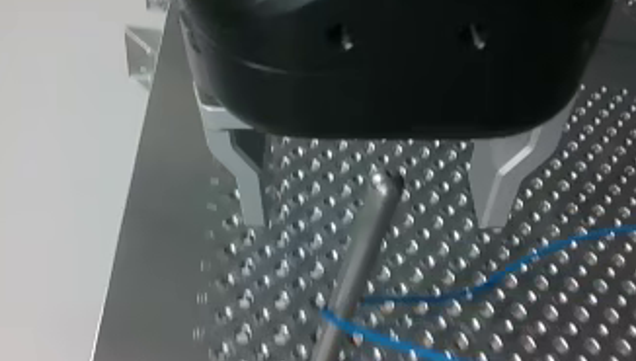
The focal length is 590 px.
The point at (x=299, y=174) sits 15.4 inches from the camera.
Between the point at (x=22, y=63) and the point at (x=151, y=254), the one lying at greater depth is the point at (x=22, y=63).
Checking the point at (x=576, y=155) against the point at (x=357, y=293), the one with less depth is the point at (x=357, y=293).
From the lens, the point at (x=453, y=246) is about 14.6 inches away.
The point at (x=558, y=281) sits 14.4 inches from the camera.
